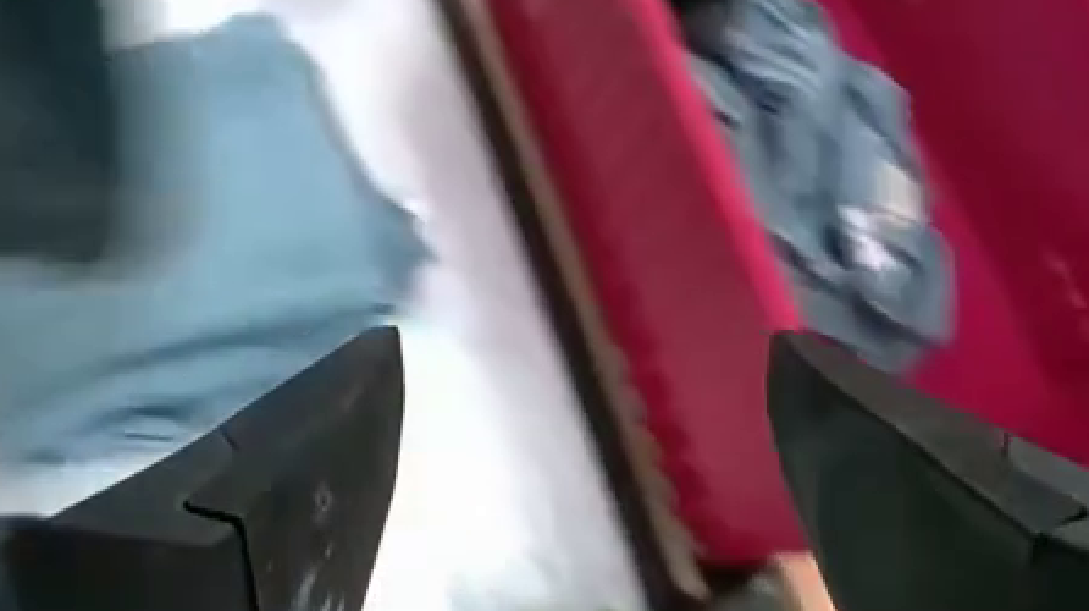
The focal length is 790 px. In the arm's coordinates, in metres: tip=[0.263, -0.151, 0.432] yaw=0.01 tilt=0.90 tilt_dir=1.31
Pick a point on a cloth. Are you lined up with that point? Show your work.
Cloth: pixel (111, 358)
Going straight down, the gripper lands at: (303, 584)
Gap right in the image: about -0.125 m
Gap up in the image: about 0.108 m
Image right, in the arm's axes = (cos(yaw), sin(yaw)) = (cos(0.01), sin(0.01)) = (1.000, 0.010)
Image up, in the arm's axes = (-sin(yaw), cos(yaw)) = (-0.010, 1.000)
Move = gap right * image right + gap up * image up = -0.125 * (1.000, 0.010) + 0.108 * (-0.010, 1.000) = (-0.126, 0.107) m
Goal = tip + move = (0.263, -0.151) + (-0.126, 0.107) = (0.137, -0.044) m
Length of the move = sqrt((-0.126)^2 + 0.107^2) = 0.165 m
Lined up (within 0.02 m)? 0.165 >= 0.02, so no
